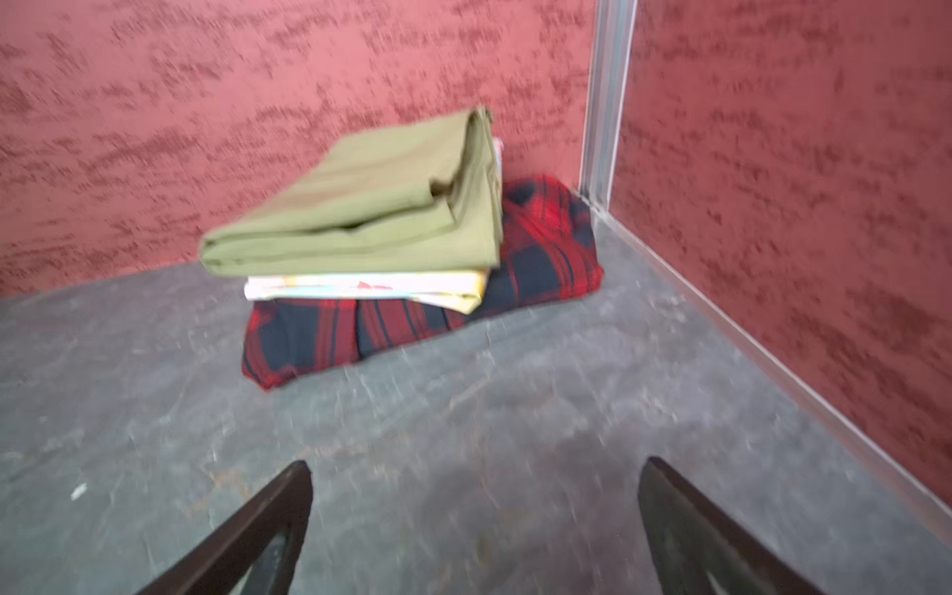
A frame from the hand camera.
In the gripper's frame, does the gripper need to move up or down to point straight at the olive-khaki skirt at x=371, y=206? up
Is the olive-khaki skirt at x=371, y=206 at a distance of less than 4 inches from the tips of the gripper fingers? no
